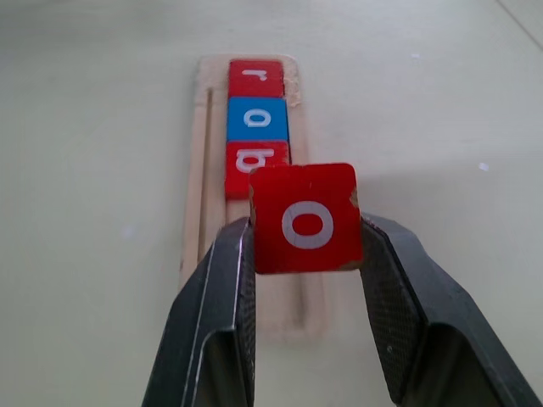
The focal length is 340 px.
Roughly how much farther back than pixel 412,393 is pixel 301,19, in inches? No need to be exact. 7 inches
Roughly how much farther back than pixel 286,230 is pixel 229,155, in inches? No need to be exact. 3 inches
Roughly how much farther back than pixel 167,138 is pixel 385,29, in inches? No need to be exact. 2 inches
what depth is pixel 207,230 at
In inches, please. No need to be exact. 6 inches
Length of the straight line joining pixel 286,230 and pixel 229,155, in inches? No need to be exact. 3 inches
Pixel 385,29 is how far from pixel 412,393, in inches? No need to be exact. 9 inches
